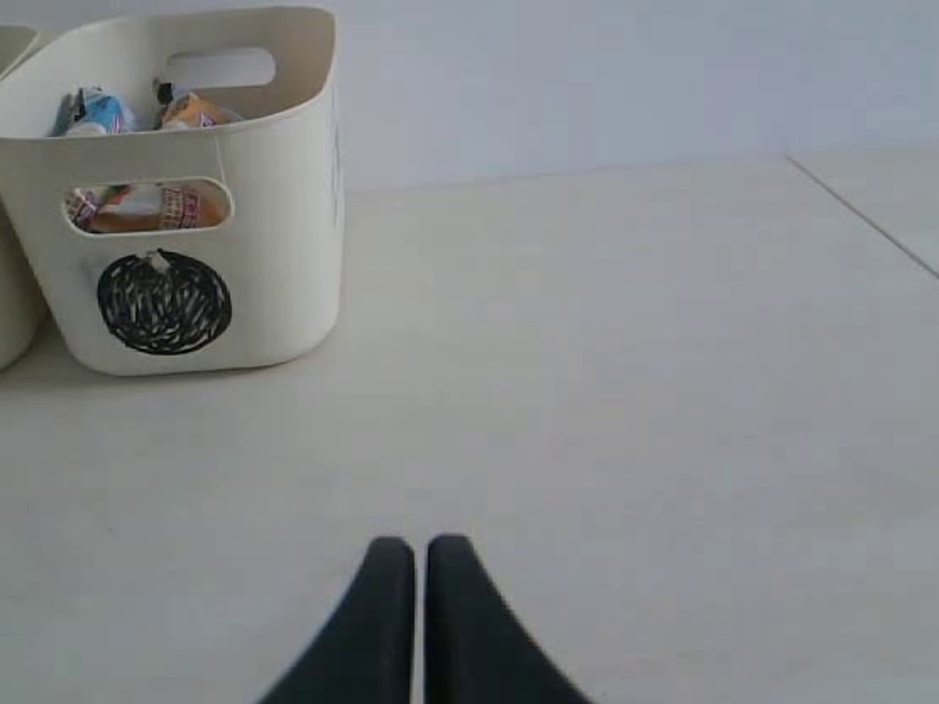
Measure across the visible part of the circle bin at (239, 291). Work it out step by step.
True size ≈ 16.6 cm
Edge pixels: (5, 205), (339, 181)
Apparent size = √((339 - 5)² + (205 - 181)²) = 335 px
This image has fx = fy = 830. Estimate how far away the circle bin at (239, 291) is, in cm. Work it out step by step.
Depth = focal length × true size / apparent size = 830 × 16.6 / 335 = 41.1 cm
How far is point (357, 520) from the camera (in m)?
0.370
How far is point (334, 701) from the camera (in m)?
0.075
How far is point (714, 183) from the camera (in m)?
0.647
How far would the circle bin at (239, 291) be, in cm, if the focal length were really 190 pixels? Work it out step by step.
Depth = focal length × true size / apparent size = 190 × 16.6 / 335 = 9.4 cm
